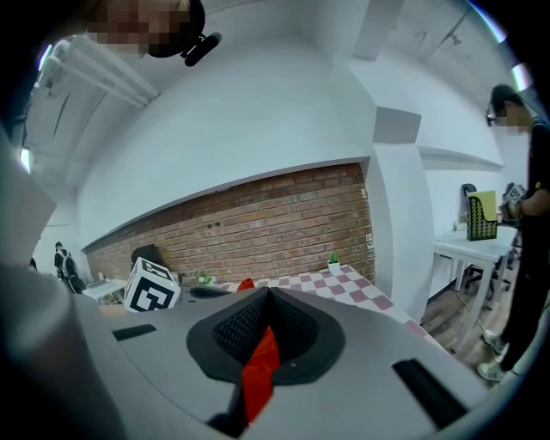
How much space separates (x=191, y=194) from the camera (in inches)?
30.14

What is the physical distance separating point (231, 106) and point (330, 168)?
81.9 cm

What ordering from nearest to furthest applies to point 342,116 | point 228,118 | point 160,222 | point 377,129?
point 377,129, point 342,116, point 228,118, point 160,222

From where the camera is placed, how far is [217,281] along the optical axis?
0.920m

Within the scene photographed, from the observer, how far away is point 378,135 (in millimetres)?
527

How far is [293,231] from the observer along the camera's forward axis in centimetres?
83.8

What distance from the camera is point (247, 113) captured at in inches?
27.38

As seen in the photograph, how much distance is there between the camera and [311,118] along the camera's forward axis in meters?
0.655

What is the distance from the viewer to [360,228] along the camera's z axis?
783mm

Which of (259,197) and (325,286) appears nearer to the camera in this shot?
(325,286)

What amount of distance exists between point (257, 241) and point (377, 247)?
832mm

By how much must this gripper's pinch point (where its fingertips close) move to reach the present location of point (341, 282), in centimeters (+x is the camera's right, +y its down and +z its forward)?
(38.2, 25.5, 50.2)

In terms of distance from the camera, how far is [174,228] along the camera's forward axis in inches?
37.33

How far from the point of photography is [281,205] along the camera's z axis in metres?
0.839

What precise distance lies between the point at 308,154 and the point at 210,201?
2.378 ft

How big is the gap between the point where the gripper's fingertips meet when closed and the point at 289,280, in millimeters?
744

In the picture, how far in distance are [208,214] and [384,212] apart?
1166 mm

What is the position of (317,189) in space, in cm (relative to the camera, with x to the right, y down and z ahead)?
(30.4, -22.8, 80.6)

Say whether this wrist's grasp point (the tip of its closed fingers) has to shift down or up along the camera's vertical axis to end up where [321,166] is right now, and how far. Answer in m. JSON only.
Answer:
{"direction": "up", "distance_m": 0.406}

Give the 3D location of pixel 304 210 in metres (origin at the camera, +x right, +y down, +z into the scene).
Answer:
(0.217, -0.092, 0.823)

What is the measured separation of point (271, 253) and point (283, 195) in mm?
390

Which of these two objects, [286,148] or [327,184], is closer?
[286,148]

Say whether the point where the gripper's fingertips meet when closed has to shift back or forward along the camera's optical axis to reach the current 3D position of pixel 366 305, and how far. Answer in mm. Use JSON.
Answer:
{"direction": "forward", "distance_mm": 285}

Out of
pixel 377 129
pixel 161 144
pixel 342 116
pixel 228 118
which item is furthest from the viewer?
pixel 161 144

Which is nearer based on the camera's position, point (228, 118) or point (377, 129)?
point (377, 129)

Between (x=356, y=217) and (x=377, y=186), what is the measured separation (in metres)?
0.243

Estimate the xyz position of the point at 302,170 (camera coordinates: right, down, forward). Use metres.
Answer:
(0.211, -0.356, 0.810)
